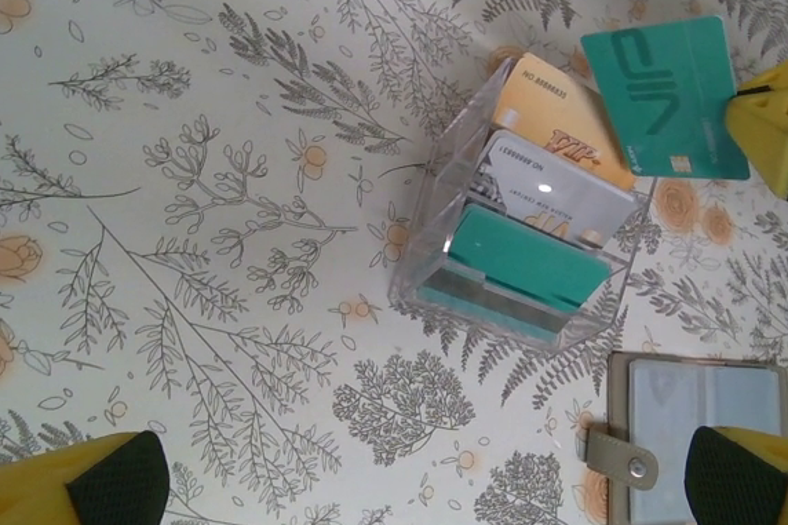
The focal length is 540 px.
The distance from the fingertips to the teal credit card at (663,77) is 19 centimetres.
The estimated depth of the card holder at (635,465) from the camera is 29 centimetres.
The left-right offset of the card holder at (635,465) with respect to the end effector is 12 centimetres right.
On the wrist cam picture, the card holder at (635,465) is away from where the fingers aim, vertically, by 16 centimetres down.
